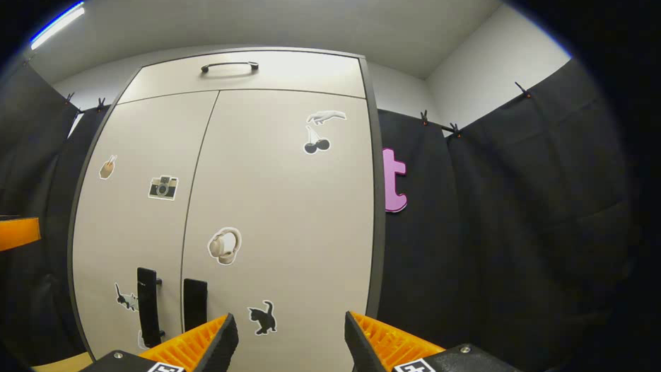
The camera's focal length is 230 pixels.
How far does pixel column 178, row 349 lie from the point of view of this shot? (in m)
0.065 m
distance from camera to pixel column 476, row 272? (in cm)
67.7 cm
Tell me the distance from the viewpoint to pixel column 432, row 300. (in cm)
75.0 cm
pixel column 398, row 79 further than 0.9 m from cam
yep
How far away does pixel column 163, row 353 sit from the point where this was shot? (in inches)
2.2 in
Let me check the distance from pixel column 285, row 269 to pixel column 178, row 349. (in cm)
19.9 cm
